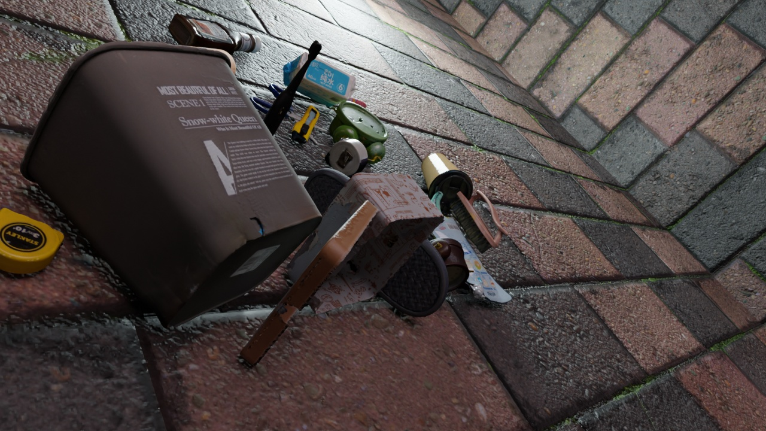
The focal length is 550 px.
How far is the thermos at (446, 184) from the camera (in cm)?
114.3
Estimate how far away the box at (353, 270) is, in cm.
63.4
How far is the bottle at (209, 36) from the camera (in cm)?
104.7
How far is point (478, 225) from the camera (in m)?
1.006
